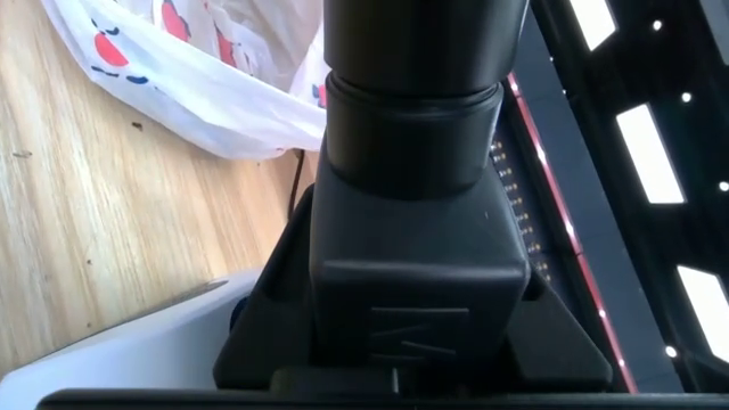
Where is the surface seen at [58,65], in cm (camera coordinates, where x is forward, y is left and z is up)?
(18.5, 14.9, 6.9)

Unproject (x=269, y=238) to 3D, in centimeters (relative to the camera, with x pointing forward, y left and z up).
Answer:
(34.3, 8.5, -3.0)

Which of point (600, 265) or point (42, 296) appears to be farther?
point (600, 265)

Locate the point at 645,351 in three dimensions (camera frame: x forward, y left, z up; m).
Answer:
(1.846, -1.378, -0.708)

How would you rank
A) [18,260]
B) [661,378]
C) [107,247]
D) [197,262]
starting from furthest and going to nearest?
[661,378], [197,262], [107,247], [18,260]

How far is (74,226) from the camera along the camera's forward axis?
16.5cm

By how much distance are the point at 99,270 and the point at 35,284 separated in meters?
0.027

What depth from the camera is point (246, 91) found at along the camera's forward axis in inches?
8.42

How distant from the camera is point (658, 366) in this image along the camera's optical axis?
1834mm

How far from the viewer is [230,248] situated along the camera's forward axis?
275mm

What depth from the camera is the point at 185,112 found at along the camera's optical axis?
0.676 ft

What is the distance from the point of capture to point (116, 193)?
192 millimetres

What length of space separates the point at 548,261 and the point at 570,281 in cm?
14.1

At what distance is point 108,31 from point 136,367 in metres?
0.153

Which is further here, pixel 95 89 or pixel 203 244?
pixel 203 244

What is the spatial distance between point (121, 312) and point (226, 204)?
13.0 cm

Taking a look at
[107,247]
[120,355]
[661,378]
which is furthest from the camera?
[661,378]

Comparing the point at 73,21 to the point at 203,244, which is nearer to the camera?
the point at 73,21

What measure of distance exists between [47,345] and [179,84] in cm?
13.2

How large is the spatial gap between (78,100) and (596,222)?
219.6 cm

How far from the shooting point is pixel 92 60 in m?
0.176

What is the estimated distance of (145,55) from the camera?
0.606ft

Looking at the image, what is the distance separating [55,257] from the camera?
15.1cm
